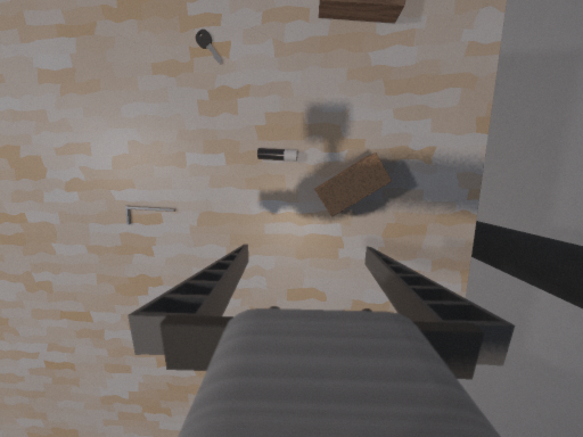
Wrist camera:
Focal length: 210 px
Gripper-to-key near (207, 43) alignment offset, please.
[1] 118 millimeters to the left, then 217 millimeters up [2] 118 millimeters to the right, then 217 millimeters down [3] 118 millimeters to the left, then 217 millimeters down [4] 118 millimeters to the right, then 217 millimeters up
1
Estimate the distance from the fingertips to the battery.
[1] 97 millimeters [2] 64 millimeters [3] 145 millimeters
3
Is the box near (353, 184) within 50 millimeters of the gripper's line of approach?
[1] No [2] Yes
1
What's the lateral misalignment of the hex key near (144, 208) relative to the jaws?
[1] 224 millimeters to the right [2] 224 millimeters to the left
2
